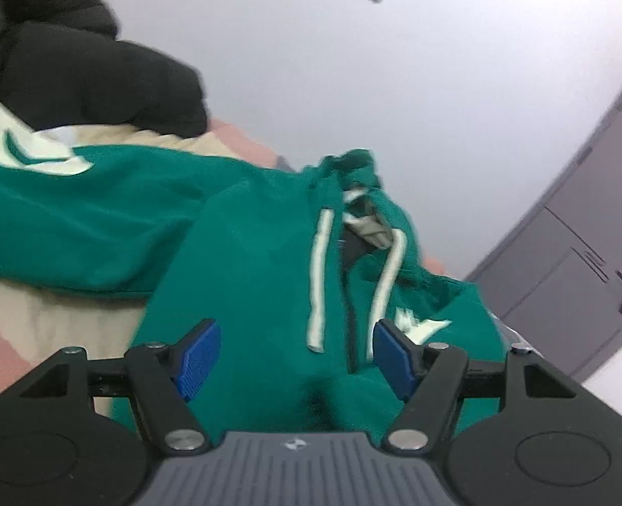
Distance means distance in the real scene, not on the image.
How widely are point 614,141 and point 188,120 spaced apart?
198.3 centimetres

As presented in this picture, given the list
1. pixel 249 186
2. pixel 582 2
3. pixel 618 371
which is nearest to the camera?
pixel 249 186

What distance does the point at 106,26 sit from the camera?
1.818ft

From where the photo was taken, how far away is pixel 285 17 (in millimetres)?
1358

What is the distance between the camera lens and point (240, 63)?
145.7 centimetres

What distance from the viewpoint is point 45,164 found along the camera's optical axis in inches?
11.49

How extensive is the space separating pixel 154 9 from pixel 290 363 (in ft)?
5.441

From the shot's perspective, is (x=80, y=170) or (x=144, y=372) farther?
(x=80, y=170)

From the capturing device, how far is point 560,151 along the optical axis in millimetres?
1613

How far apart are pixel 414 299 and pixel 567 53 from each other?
1.715 meters

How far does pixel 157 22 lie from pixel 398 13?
1.037 meters

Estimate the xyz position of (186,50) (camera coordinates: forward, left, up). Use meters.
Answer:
(1.416, 0.536, 0.875)

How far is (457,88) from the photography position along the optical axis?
1.495m

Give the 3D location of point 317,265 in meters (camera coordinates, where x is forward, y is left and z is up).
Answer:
(0.489, -0.009, -0.016)

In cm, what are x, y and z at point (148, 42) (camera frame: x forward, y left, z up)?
(138.7, 71.6, 92.9)

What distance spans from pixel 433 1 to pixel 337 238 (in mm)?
1368

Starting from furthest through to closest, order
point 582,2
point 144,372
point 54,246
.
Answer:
point 582,2, point 54,246, point 144,372

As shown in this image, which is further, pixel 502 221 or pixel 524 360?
pixel 502 221

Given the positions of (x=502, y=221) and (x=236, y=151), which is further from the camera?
(x=502, y=221)

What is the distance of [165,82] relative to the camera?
19.52 inches

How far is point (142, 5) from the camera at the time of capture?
1.294 meters

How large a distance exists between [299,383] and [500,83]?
170.3cm

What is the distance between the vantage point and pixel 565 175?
1667 millimetres
